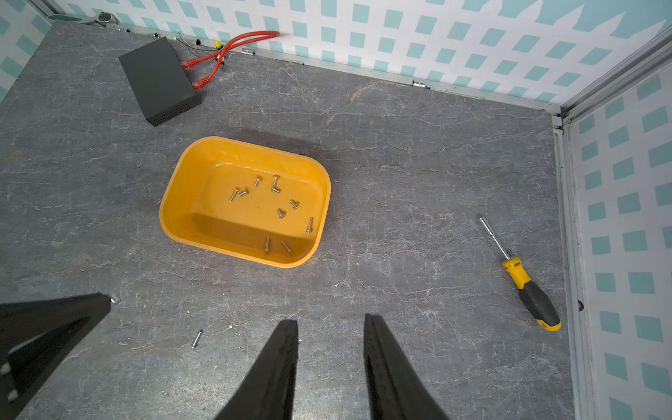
For a 0.047 m opening, is the black box narrow enough? Answer yes or no.
No

